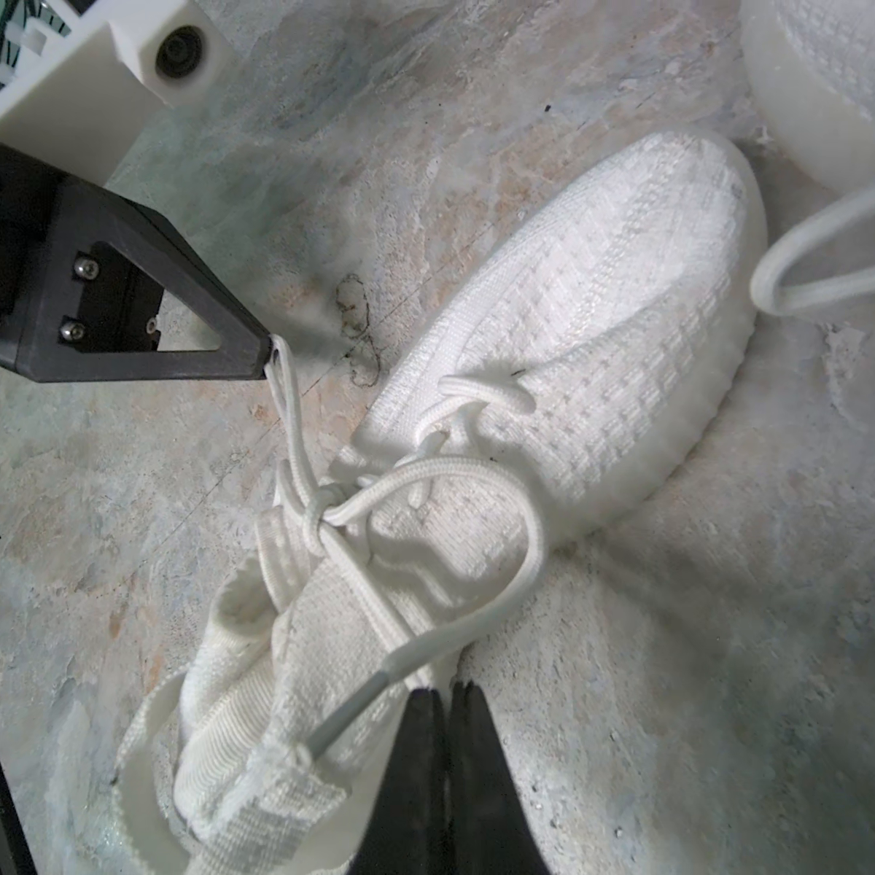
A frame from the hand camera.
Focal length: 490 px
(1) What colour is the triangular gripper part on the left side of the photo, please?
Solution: Black or dark grey
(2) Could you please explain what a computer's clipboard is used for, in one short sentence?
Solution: It temporarily stores copied or cut data so that it can be pasted elsewhere.
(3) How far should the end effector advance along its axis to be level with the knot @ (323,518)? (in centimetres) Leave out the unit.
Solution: 4.5
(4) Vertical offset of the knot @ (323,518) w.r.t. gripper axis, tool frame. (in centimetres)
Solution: 1.0 up
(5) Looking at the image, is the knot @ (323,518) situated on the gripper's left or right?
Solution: left
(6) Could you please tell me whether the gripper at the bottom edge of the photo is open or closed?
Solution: The gripper at the bottom edge looks closed, or very nearly so.
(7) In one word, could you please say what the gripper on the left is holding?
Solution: Shoelace
